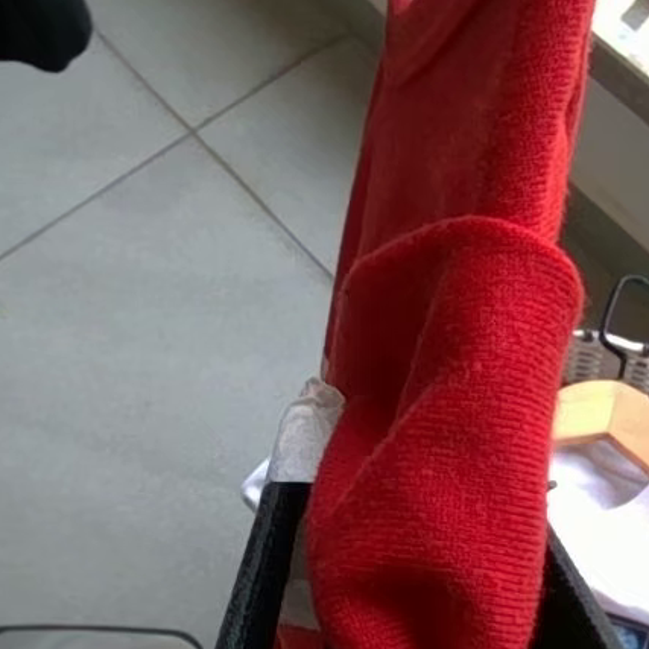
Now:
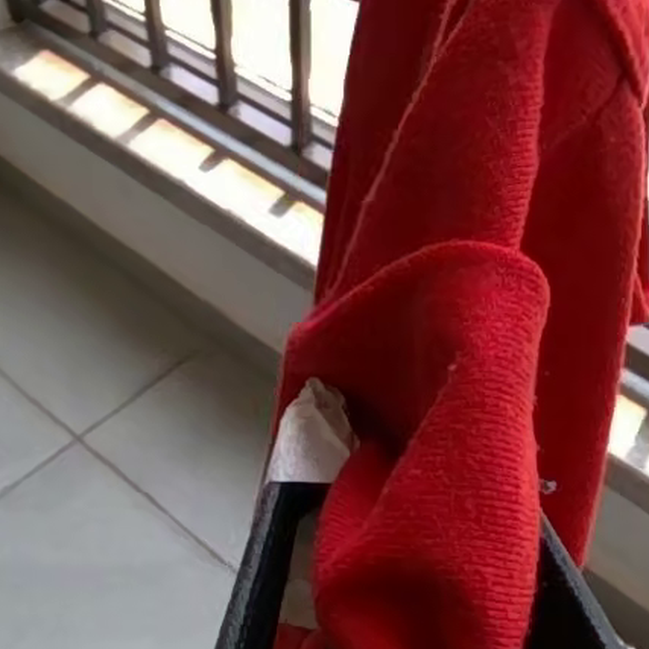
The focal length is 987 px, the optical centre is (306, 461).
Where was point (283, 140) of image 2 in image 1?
out of view
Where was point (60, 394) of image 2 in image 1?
[174, 78]
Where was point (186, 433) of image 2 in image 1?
[310, 137]
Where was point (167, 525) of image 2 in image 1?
[283, 239]
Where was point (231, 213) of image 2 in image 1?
out of view
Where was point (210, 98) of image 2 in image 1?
out of view
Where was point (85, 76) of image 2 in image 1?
out of view
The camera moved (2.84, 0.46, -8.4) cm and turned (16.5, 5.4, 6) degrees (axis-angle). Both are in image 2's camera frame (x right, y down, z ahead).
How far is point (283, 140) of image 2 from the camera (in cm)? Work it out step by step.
Match in image 1: out of view, so can't triangulate
Estimated depth ≈ 115.1 cm
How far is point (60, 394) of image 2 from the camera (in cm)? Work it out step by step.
Match in image 1: (174, 78)
Lens distortion: small
With the camera's turn undone = (174, 78) rotated by (-16.5, -5.4, -6) degrees = (66, 395)
Shift in x = 66 - 60 = 6 px, too small to triangulate
Estimated depth ≈ 133.9 cm
